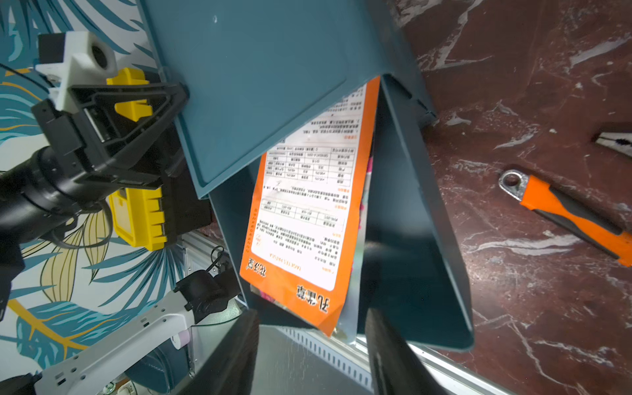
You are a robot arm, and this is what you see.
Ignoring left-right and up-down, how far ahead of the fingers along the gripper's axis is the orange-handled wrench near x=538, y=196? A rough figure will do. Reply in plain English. Along the tool axis, the orange-handled wrench near x=538, y=196 sits beyond the tool tip by 14 cm.
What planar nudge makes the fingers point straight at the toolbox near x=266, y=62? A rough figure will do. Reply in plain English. In its own frame, the gripper should go toward the toolbox near x=266, y=62 by 3 cm left and 9 cm up.
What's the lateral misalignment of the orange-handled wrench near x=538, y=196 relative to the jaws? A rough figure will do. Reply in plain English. I need to move sideways to line up with the orange-handled wrench near x=538, y=196, and the move is 23 cm right.
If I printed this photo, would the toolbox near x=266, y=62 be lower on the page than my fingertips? No.
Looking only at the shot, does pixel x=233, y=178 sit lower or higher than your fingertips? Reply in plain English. Pixel x=233, y=178 is higher in the shot.
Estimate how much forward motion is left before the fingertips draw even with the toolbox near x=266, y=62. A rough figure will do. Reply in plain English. The gripper's remaining advance to be level with the toolbox near x=266, y=62 is 10 cm.
